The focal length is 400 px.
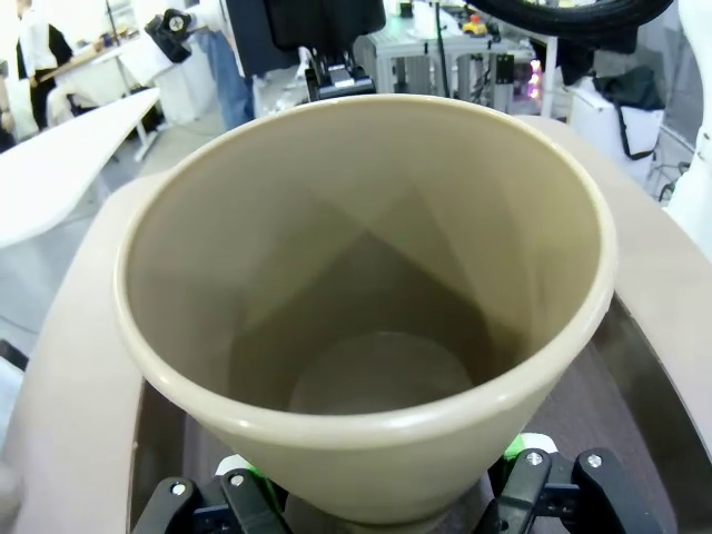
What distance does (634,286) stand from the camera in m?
0.25

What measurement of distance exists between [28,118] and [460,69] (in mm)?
4129

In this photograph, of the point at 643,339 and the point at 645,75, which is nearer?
the point at 643,339

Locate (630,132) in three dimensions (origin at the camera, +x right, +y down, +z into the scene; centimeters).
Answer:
(134.2, -68.4, 156.5)

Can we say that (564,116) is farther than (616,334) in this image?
Yes

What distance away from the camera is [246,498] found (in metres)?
0.08

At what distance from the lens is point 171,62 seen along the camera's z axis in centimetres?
20.4

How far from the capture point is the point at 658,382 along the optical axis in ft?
0.57

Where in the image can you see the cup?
(367, 289)

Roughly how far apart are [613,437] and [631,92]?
77.87 inches

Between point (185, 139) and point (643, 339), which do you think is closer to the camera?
point (643, 339)

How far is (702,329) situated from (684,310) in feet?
0.07

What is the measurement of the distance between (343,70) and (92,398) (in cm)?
26.5

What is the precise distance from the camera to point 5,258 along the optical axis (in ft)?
1.59

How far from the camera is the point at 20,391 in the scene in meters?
0.23

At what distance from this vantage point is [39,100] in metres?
2.59

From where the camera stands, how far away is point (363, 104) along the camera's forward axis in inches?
3.78

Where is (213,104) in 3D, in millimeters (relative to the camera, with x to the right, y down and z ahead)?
(-1185, -1417, 3045)
